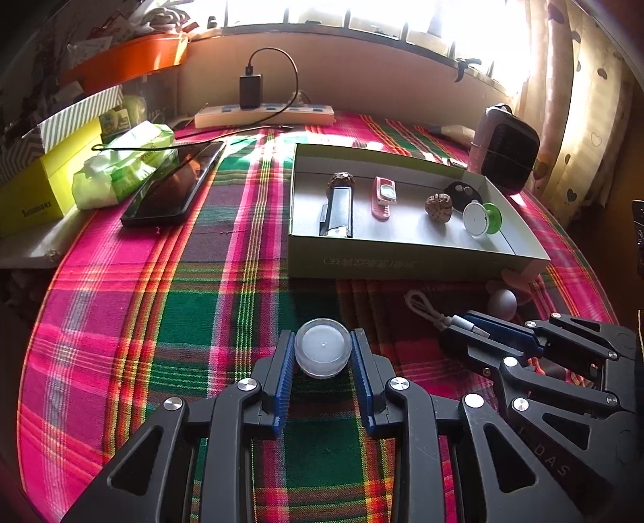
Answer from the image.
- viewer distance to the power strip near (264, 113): 14.0 in
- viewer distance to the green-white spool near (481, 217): 7.8 in
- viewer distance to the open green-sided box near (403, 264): 6.0 in
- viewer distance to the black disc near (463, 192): 9.3 in
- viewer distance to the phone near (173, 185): 8.1 in
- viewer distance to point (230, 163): 10.1 in
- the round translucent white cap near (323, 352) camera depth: 4.3 in
